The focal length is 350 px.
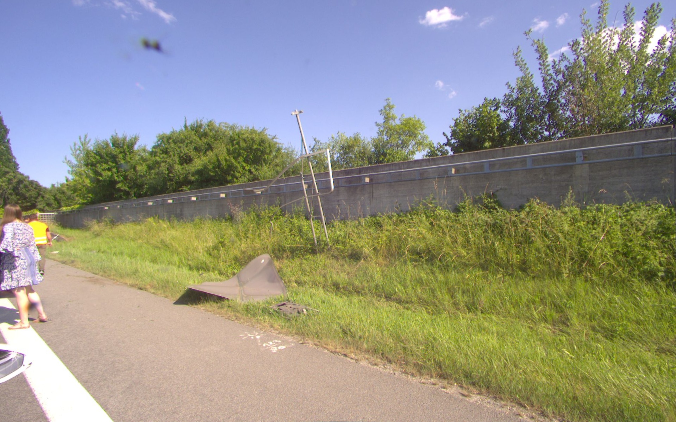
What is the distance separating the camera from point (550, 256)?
5982mm

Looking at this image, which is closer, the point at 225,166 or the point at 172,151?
the point at 225,166

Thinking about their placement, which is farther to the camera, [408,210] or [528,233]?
[408,210]

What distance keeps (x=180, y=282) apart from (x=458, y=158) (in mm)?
6903

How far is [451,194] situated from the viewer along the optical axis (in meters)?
8.37

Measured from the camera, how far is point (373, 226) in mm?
9129

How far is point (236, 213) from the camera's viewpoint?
1276 cm

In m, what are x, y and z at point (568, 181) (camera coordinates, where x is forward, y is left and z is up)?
(6.81, -4.54, 0.68)

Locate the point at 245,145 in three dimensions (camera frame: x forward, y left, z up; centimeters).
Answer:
(1591, 428, 319)

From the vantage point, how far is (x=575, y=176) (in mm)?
6785

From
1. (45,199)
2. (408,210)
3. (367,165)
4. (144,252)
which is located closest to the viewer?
(408,210)

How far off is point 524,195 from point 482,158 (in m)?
1.21

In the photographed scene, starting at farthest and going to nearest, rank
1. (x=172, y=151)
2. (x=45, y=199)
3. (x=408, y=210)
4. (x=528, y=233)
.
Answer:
(x=45, y=199), (x=172, y=151), (x=408, y=210), (x=528, y=233)

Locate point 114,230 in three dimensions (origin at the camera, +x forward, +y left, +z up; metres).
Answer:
(20.09, 12.99, -0.76)

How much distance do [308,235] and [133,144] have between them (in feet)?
71.7

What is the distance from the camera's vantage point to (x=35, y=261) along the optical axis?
4996 mm

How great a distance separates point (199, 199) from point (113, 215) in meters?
12.1

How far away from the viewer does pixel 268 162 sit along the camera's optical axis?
55.2 feet

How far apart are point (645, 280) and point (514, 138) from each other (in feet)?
16.3

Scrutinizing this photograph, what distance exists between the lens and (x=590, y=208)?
20.0 ft

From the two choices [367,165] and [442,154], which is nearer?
[442,154]

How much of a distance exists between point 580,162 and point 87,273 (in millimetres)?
12383

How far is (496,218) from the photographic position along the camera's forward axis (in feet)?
23.2
